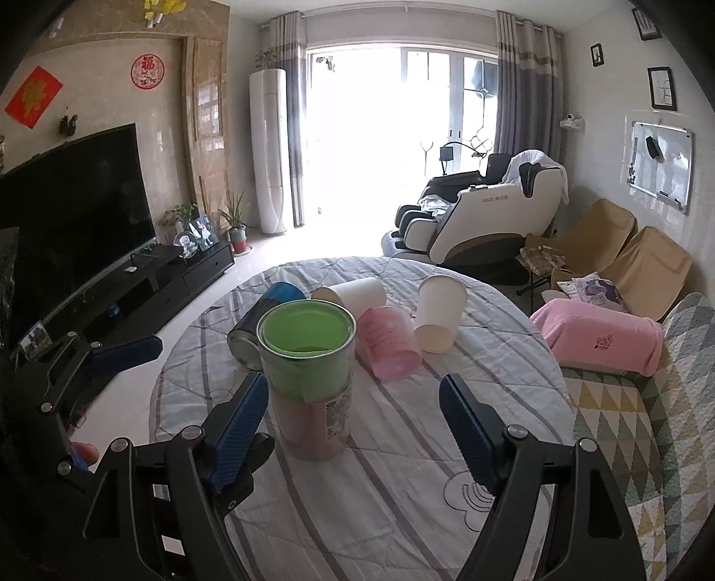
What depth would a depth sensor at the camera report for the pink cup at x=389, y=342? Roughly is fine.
~0.3 meters.

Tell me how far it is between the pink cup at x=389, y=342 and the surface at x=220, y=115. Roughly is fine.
~2.5 meters.

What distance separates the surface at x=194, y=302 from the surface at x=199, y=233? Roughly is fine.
~0.5 meters.

